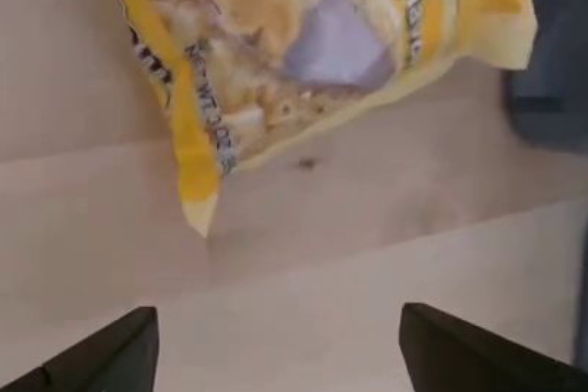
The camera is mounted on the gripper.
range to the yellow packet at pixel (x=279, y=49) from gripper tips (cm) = 6.0
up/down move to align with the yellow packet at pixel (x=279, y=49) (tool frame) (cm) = up 5.8
